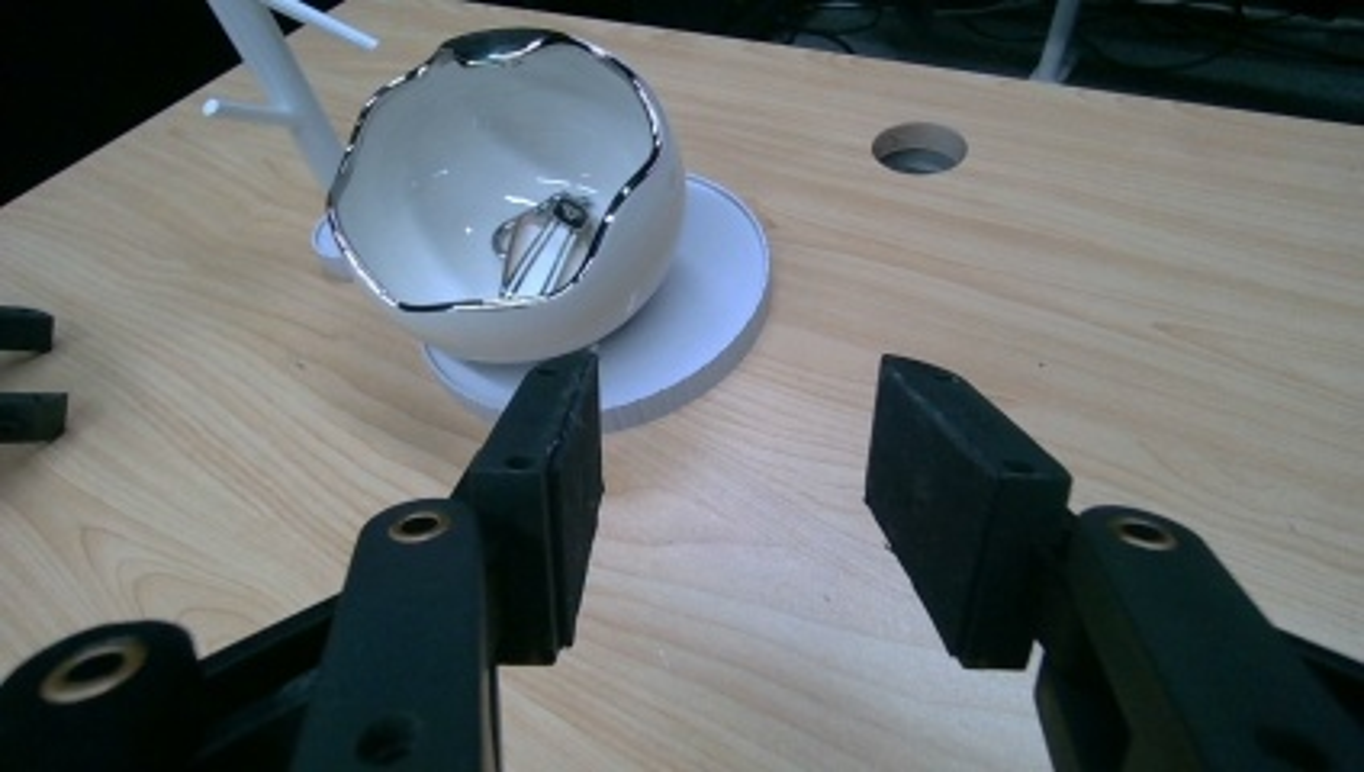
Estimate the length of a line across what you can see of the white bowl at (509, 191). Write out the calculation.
Physical span ~ 13.3 cm
Edges: (421, 64), (608, 331)
Span in pixels = sqrt((608 - 421)**2 + (331 - 64)**2) = 326 px
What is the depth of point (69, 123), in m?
0.648
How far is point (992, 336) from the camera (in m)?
0.292
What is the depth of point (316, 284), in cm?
37.9
